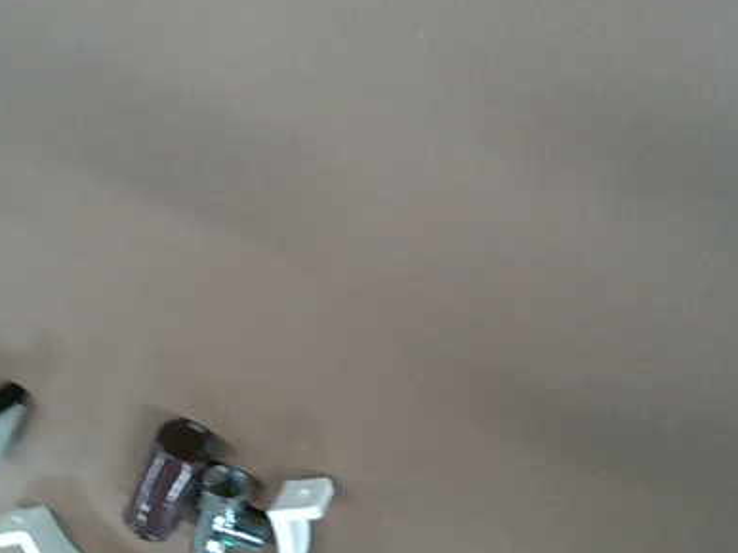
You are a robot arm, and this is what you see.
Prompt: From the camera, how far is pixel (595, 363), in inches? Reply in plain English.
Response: The estimated depth of pixel (595, 363) from the camera is 12.4 inches.

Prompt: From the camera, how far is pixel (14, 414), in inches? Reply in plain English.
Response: The estimated depth of pixel (14, 414) from the camera is 14.6 inches.

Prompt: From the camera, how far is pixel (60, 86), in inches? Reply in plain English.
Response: The estimated depth of pixel (60, 86) from the camera is 12.3 inches.

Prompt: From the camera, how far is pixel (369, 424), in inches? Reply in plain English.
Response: The estimated depth of pixel (369, 424) from the camera is 13.6 inches.

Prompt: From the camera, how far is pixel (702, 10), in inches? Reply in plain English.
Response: The estimated depth of pixel (702, 10) from the camera is 10.3 inches.

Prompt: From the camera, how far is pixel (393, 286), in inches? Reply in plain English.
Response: The estimated depth of pixel (393, 286) from the camera is 12.5 inches.

